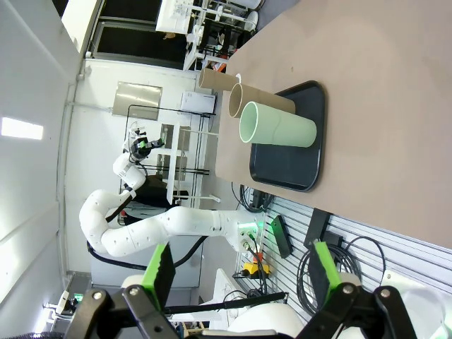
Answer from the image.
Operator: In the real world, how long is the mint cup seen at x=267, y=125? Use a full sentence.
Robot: Along its longest axis, the mint cup seen at x=267, y=125 measures 17cm.
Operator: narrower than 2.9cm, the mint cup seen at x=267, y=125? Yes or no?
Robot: no
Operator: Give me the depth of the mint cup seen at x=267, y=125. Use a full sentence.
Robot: The distance from the camera to the mint cup seen at x=267, y=125 is 48cm.
